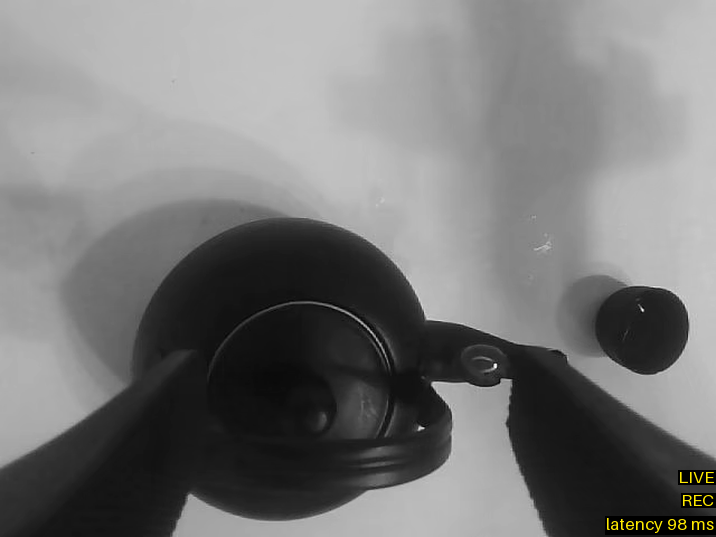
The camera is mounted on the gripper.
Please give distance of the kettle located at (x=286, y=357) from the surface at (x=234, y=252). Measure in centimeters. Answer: 4.2 cm
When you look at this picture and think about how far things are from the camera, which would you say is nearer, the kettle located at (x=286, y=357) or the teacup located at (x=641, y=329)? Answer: the kettle
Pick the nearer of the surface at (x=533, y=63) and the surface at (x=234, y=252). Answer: the surface at (x=234, y=252)
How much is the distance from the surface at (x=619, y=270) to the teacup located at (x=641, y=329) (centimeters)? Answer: 3.3 cm
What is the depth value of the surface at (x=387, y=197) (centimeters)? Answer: 30.8 cm
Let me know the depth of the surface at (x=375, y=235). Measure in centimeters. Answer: 30.7 cm
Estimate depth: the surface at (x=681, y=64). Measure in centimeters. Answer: 33.6 cm
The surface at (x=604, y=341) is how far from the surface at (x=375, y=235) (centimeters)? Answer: 12.3 cm
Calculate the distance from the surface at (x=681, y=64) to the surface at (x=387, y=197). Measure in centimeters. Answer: 16.2 cm
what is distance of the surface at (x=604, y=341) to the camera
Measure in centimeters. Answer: 32.8 cm
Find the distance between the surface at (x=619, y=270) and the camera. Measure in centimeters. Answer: 33.5 cm
